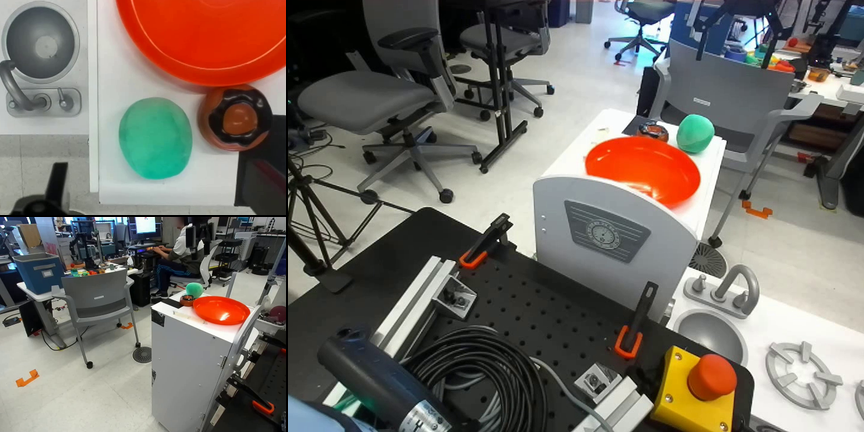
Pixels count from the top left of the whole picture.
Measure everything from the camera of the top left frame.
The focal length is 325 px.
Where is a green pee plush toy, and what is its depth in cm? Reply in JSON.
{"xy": [156, 137], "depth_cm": 25.6}
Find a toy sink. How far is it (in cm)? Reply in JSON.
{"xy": [42, 41], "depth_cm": 70.0}
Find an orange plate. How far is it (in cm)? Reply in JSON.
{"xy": [222, 32], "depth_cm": 28.6}
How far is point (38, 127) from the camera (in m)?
0.69
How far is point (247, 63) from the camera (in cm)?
28.6
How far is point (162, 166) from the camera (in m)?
0.26
